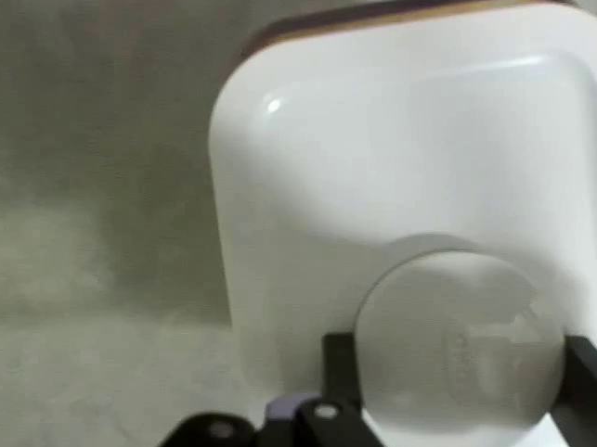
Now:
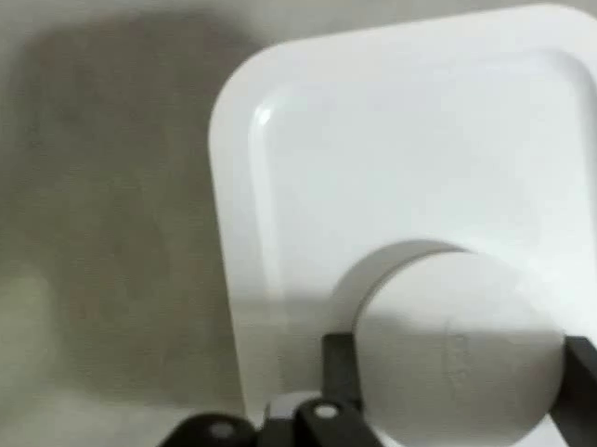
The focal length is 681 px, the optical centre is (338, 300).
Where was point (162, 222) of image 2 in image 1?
hidden
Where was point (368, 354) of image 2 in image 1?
moved
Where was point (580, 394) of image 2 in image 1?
on the gripper
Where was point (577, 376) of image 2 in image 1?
on the gripper
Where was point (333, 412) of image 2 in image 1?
on the gripper
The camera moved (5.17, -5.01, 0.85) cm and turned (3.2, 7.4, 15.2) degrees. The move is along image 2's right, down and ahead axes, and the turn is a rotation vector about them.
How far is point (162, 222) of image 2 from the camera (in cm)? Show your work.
Match in image 1: hidden, so can't triangulate
Estimated depth ≈ 32.8 cm
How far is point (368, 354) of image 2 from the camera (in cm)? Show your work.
Match in image 1: it moved, so can't triangulate
Estimated depth ≈ 17.3 cm
